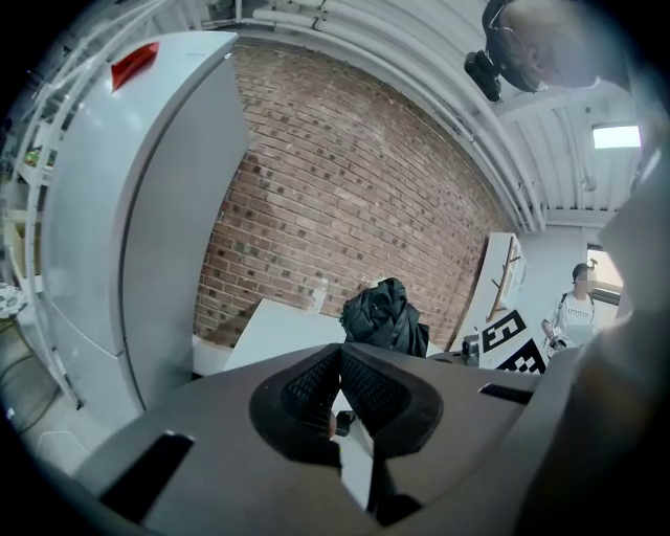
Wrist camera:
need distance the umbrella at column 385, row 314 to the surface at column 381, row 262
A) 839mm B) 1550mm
A
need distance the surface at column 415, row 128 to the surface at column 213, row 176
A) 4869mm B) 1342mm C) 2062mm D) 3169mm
B
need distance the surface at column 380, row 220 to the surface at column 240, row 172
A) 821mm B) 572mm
A
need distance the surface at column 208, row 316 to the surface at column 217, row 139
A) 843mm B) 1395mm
A
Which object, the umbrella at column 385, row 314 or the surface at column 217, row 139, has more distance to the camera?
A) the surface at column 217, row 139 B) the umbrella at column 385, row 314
A
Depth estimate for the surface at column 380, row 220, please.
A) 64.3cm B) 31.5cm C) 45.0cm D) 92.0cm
D
